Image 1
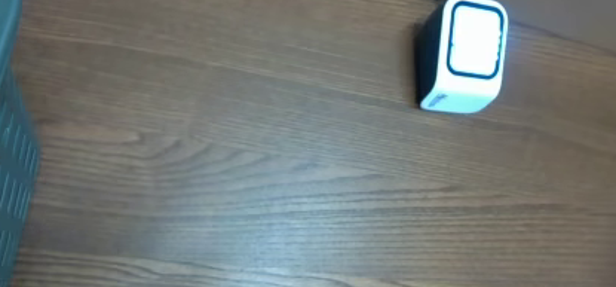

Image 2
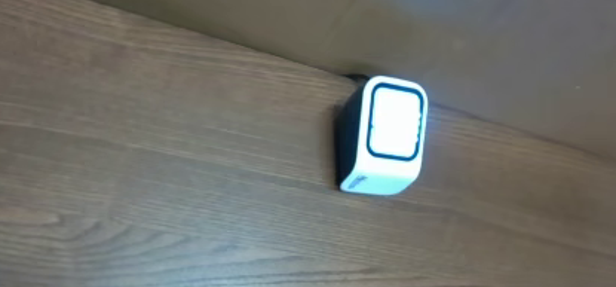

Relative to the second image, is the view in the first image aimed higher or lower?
Lower.
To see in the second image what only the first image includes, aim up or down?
Down.
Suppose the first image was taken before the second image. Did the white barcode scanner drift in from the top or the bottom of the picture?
The top.
